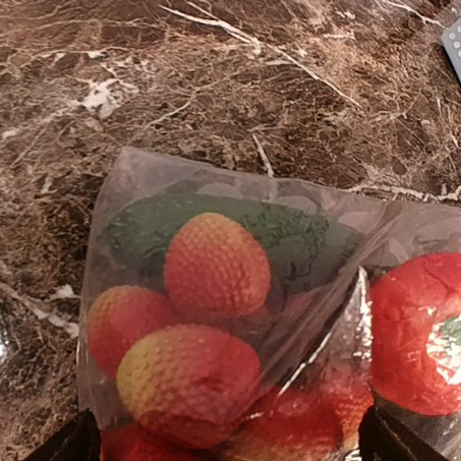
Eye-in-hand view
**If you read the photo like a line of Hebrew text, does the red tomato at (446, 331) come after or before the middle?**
Before

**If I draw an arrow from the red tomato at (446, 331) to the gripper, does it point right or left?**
Left

